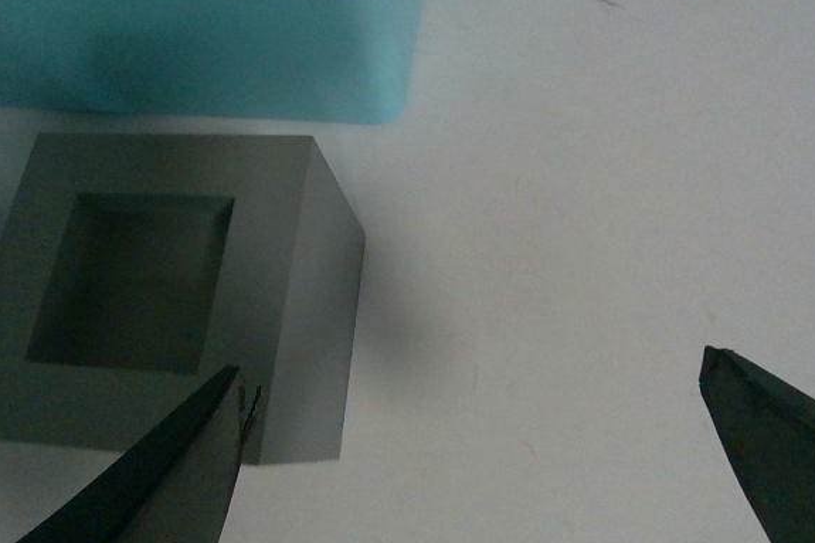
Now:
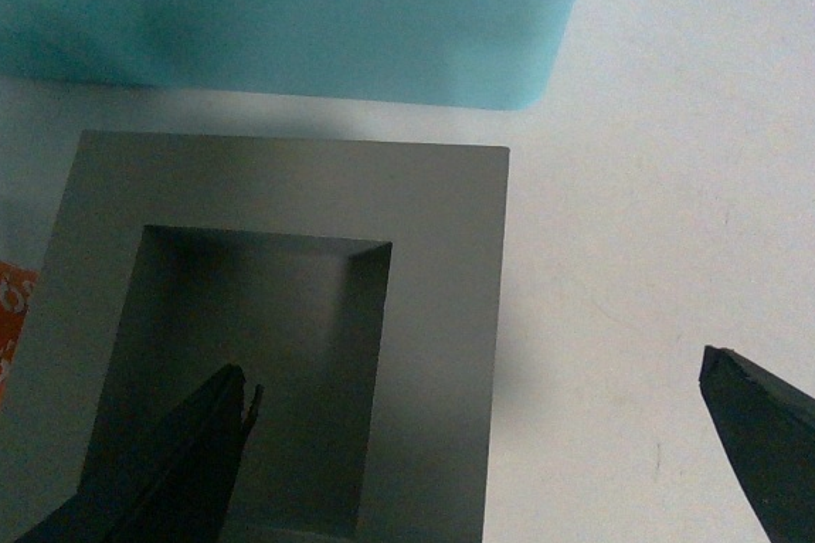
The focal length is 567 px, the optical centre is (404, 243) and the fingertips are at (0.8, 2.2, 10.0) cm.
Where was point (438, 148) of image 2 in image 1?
[268, 137]
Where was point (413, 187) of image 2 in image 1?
[251, 163]
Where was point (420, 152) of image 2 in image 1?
[258, 141]
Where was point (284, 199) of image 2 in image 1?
[168, 172]
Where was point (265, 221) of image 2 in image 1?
[156, 188]
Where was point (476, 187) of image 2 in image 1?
[289, 162]
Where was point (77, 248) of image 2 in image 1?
[29, 210]
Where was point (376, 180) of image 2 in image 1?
[228, 159]
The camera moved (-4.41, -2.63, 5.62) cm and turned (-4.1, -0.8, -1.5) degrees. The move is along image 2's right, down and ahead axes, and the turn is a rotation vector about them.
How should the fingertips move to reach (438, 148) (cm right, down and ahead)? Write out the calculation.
In image 1: (268, 137)
Lens distortion: small
Without the rotation = (268, 137) rotated by (4.1, 0.8, 1.5) degrees = (278, 91)
Disparity in x = 278 − 438 = -160 px
Pixels from centre = 278 − 404 = -126 px
Depth = (focal length × move right − pixels from centre × move ahead) ÷ disparity = (567 × (-4.41) − (-126) × 5.62) ÷ (-160) = (-2500.47 − (-708.12)) ÷ (-160) = -1792.35 ÷ (-160) = 11.2 cm
Right of the camera = (x − centre x) × depth ÷ focal length = (438 − 404) × 11.2 ÷ 567 = 0.7 cm
Down from the camera = (y − centre y) × depth ÷ focal length = (148 − 243) × 11.2 ÷ 567 = -1.9 cm
Offset = (right, down, depth) − fingertips = (0.7, -1.9, 11.2) − (0.8, 2.2, 10.0) = (-0.1, -4.1, 1.2) cm
Would the fingertips close on that exact spot? no
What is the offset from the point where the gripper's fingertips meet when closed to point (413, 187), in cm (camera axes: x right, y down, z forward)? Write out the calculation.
In image 1: (251, 163)
Lens distortion: small
Without the rotation = (251, 163) rotated by (4.1, 0.8, 1.5) degrees = (260, 118)
Disparity in x = 260 − 413 = -153 px
Pixels from centre = 260 − 404 = -144 px
Depth = (focal length × move right − pixels from centre × move ahead) ÷ disparity = (567 × (-4.41) − (-144) × 5.62) ÷ (-153) = (-2500.47 − (-809.28)) ÷ (-153) = -1691.19 ÷ (-153) = 11.1 cm
Right of the camera = (x − centre x) × depth ÷ focal length = (413 − 404) × 11.1 ÷ 567 = 0.2 cm
Down from the camera = (y − centre y) × depth ÷ focal length = (187 − 243) × 11.1 ÷ 567 = -1.1 cm
Offset = (right, down, depth) − fingertips = (0.2, -1.1, 11.1) − (0.8, 2.2, 10.0) = (-0.6, -3.3, 1.1) cm
Would the fingertips close on that exact spot? no
